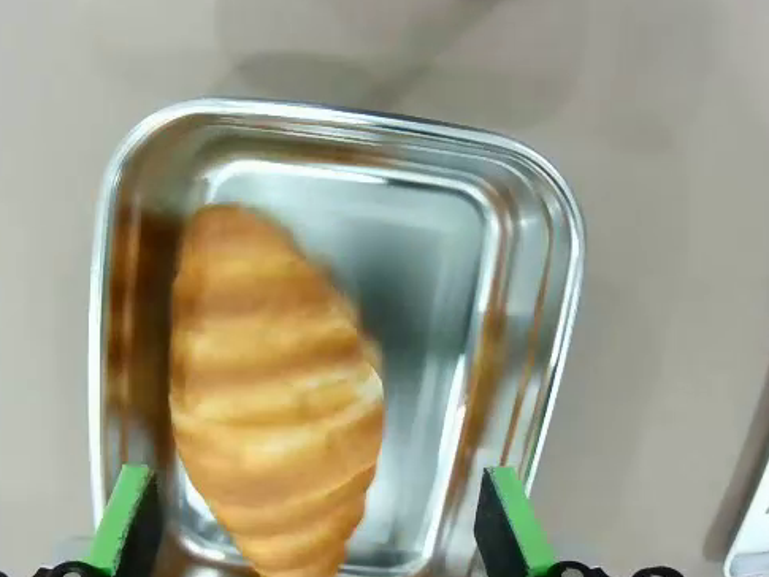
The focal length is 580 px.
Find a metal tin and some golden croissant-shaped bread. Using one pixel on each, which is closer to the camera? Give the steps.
Metal tin: pixel (443, 225), depth ≈ 18.6 cm
Golden croissant-shaped bread: pixel (276, 395), depth ≈ 16.3 cm
Depths: 16.3 < 18.6
Answer: golden croissant-shaped bread
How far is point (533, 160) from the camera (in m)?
0.129
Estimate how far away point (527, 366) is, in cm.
15.7
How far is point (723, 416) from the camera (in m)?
0.201
